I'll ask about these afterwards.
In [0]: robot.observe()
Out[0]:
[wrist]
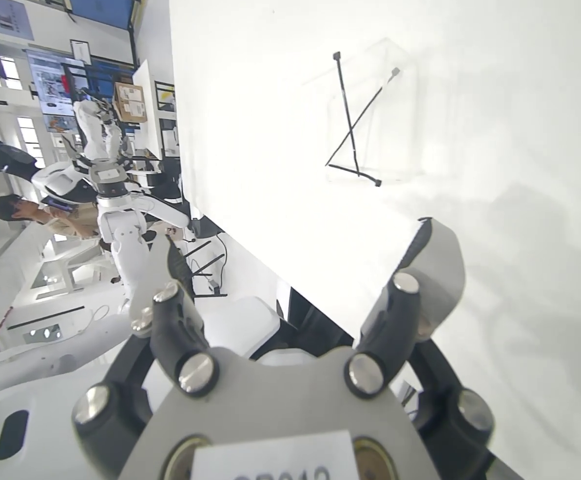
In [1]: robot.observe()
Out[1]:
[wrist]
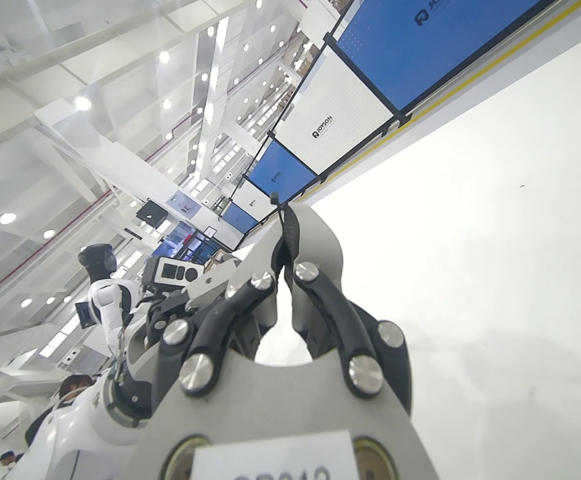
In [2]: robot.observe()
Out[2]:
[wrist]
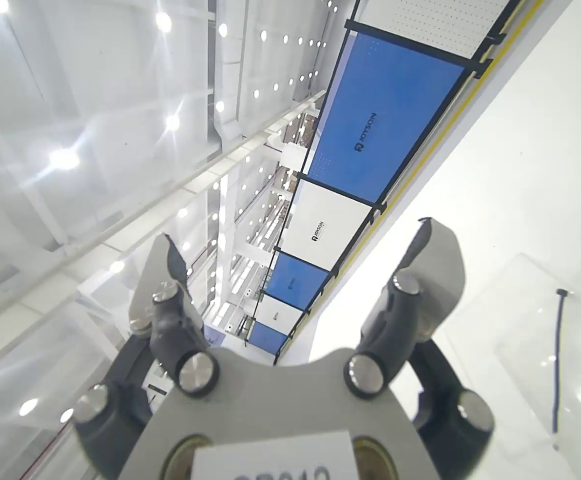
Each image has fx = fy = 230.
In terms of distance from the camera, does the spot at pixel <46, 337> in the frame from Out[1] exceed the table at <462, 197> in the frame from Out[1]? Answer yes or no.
Yes

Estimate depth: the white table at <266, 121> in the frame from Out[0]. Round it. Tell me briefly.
31 centimeters from the camera.

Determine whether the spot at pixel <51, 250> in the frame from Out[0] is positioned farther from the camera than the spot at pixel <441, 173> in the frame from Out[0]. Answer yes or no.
Yes

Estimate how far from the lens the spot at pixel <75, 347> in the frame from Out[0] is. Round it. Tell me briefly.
58 centimeters or so.

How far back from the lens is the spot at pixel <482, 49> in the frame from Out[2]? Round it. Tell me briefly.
I'd say 146 centimeters.

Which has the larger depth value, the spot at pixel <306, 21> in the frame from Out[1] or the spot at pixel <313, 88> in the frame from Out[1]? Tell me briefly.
The spot at pixel <306, 21> in the frame from Out[1] is further away.

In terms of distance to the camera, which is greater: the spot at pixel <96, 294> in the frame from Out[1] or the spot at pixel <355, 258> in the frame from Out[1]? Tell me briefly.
The spot at pixel <96, 294> in the frame from Out[1].

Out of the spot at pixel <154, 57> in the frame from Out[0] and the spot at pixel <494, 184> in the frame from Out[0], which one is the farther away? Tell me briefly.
The spot at pixel <154, 57> in the frame from Out[0], it's more distant.

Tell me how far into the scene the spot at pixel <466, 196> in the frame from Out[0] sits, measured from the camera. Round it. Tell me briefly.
Close to 15 centimeters.

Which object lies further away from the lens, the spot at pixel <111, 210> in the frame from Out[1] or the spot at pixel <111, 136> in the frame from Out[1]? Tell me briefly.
Farther: the spot at pixel <111, 210> in the frame from Out[1]

